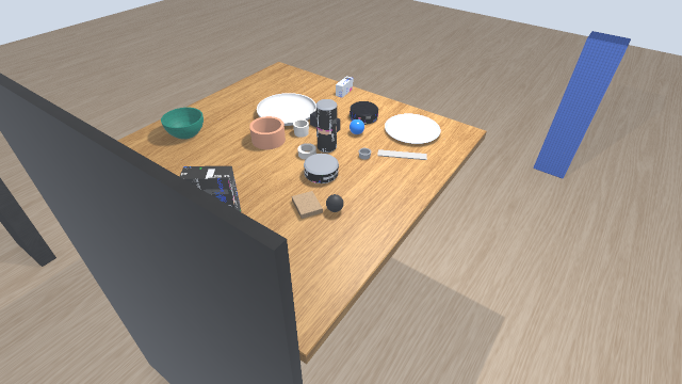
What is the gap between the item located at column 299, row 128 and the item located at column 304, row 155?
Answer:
Roughly 5.8cm.
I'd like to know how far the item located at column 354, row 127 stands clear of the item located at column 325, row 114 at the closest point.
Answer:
Roughly 6.2cm.
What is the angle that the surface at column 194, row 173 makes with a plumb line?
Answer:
Roughly 89 degrees.
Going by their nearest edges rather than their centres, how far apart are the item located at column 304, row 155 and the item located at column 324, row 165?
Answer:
Roughly 2.5cm.
